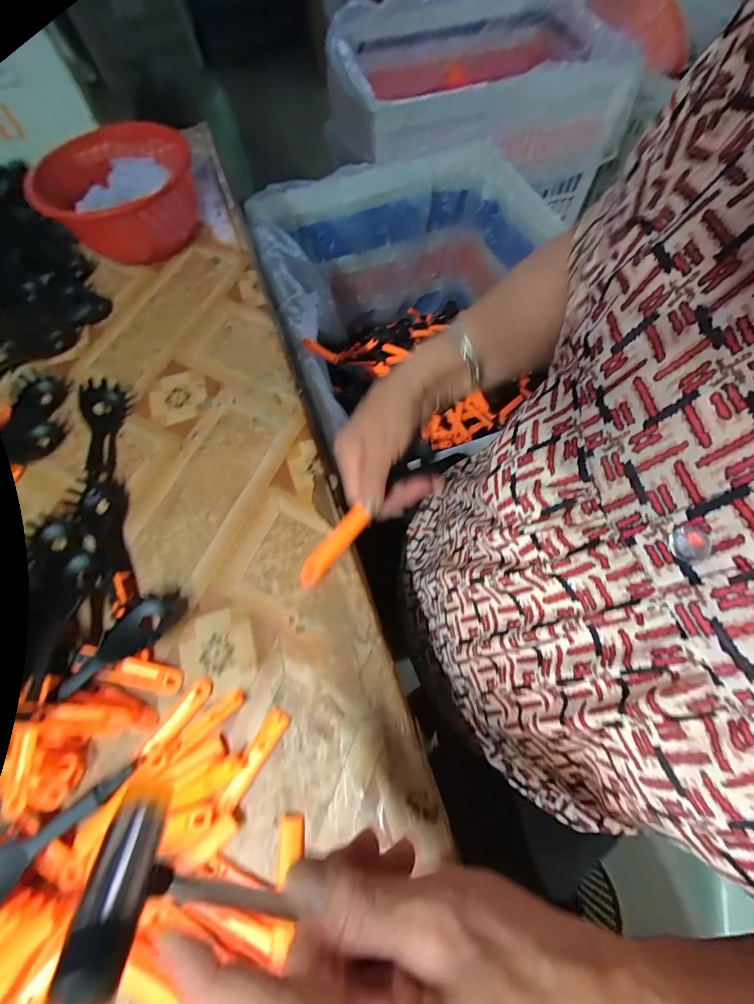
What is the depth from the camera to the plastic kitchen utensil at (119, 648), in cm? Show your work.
Opposite edges: (55, 701), (181, 591)
Physical span across the line of sight ≈ 12.4 cm
Span in pixels = √((181 - 55)² + (701 - 591)²) = 167 px
Focal length ≈ 390 px
Depth = focal length × physical span / span in pixels = 390 × 12.4 / 167 = 29.0 cm
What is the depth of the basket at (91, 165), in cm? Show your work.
Opposite edges: (24, 192), (196, 193)
Physical span across the line of sight ≈ 21.3 cm
Span in pixels = √((196 - 24)² + (193 - 192)²) = 172 px
Depth = focal length × physical span / span in pixels = 390 × 21.3 / 172 = 48.3 cm
